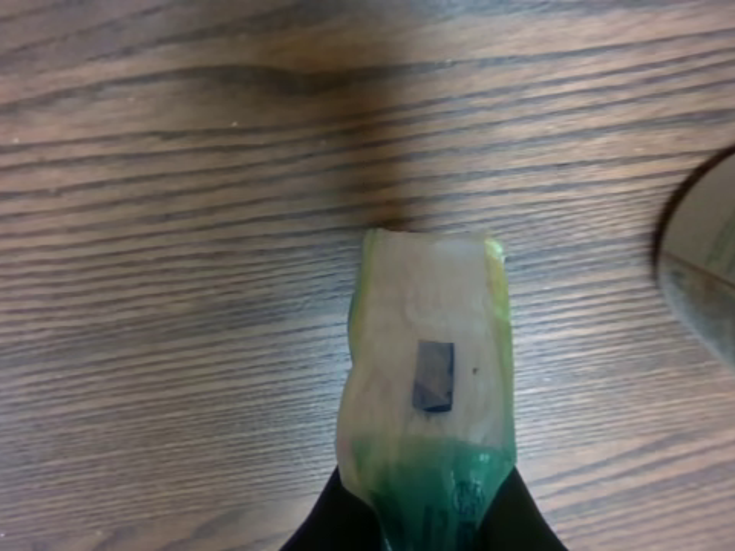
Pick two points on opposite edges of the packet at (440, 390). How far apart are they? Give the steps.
Physical size ≈ 2.6 cm
Edge pixels: (345, 390), (512, 390)
Apparent size = 512 − 345 = 167 px
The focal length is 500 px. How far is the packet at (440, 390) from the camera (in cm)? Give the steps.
Depth = focal length × physical size / apparent size = 500 × 2.6 / 167 = 7.8 cm
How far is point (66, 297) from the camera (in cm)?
15.0
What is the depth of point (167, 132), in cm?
13.1
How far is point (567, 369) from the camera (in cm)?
17.7
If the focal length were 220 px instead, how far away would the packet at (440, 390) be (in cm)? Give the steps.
Depth = focal length × physical size / apparent size = 220 × 2.6 / 167 = 3.4 cm
